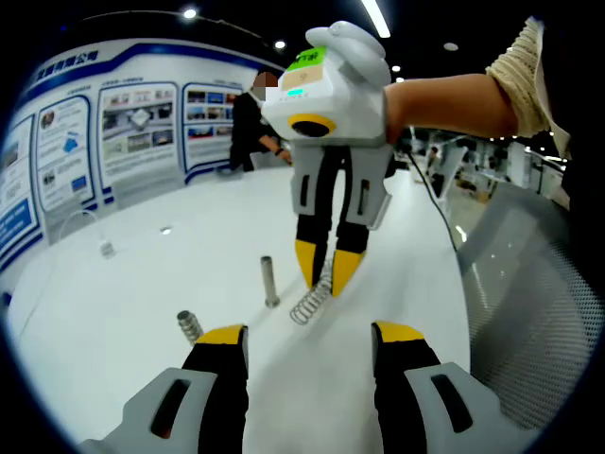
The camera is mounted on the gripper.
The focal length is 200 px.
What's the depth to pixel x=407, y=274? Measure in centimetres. 24.2
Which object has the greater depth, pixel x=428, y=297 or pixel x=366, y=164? pixel x=428, y=297
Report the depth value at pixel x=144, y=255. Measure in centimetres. 29.0
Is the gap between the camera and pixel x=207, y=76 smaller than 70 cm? No.
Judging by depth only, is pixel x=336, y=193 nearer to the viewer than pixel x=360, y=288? No.
